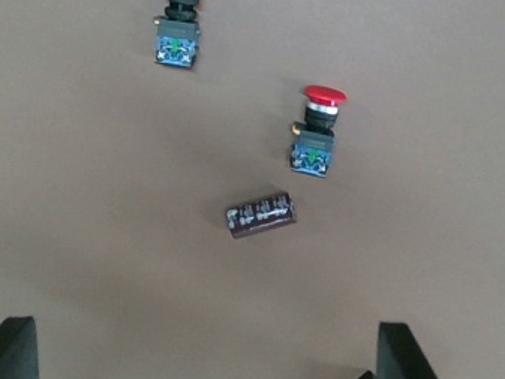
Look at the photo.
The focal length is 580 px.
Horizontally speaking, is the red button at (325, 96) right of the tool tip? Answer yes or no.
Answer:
yes
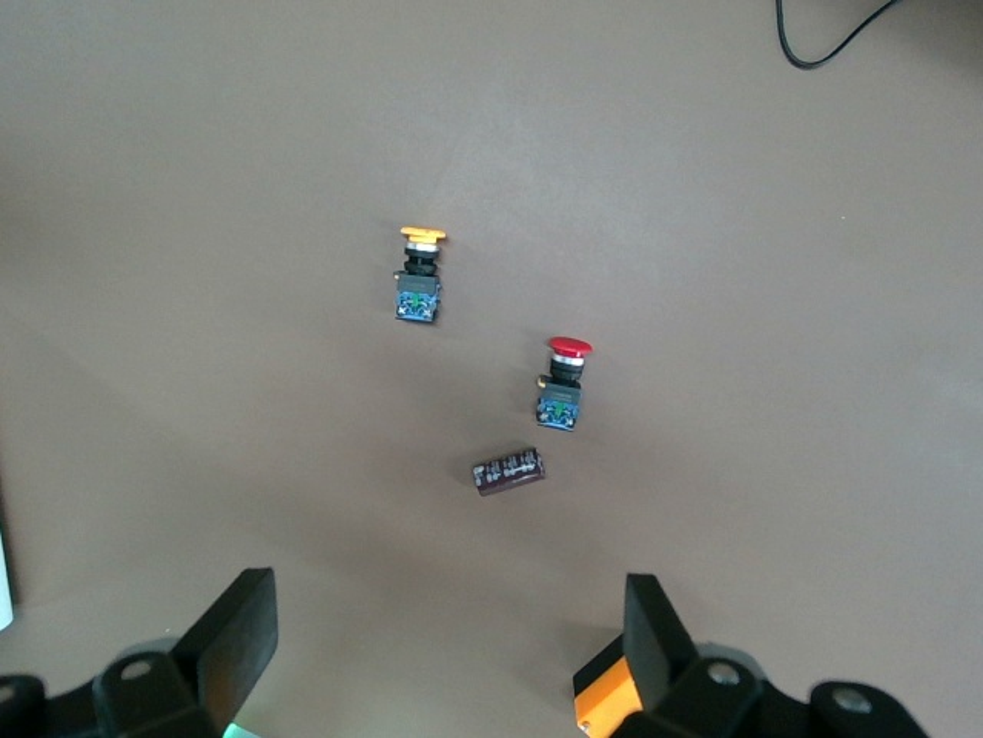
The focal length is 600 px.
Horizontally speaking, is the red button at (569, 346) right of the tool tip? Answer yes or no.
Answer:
yes
